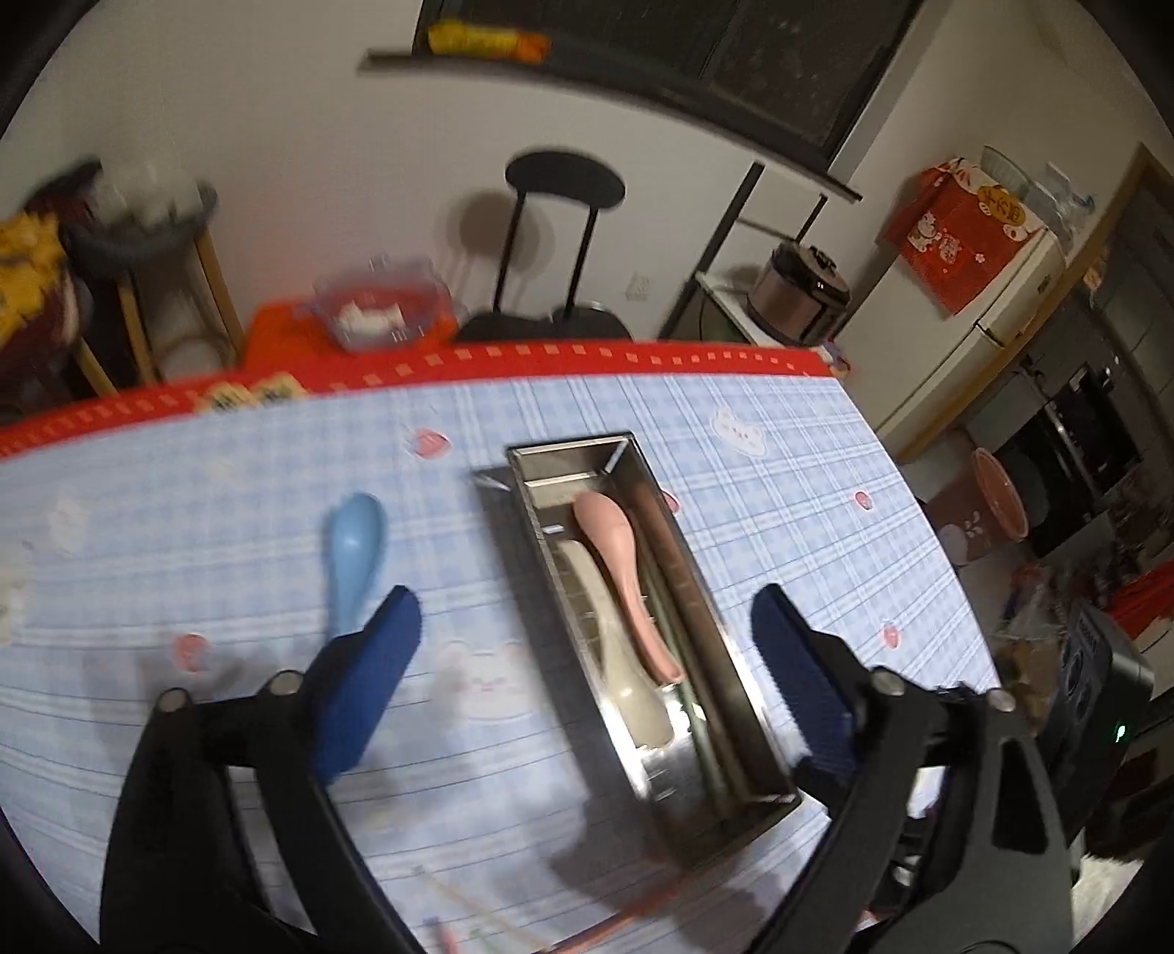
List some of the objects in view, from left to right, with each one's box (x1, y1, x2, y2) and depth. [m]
red cloth: [0, 340, 831, 460]; 0.356 m
orange stool: [241, 301, 458, 373]; 0.794 m
clear plastic basket: [307, 257, 455, 352]; 0.934 m
blue spoon: [327, 493, 387, 638]; 0.242 m
black chair: [456, 150, 631, 342]; 0.767 m
metal tray: [507, 433, 800, 869]; 0.230 m
white spoon: [559, 541, 674, 749]; 0.238 m
pink spoon: [573, 492, 685, 685]; 0.299 m
rice cooker: [748, 238, 850, 348]; 1.090 m
white refrigerator: [836, 230, 1065, 454]; 1.398 m

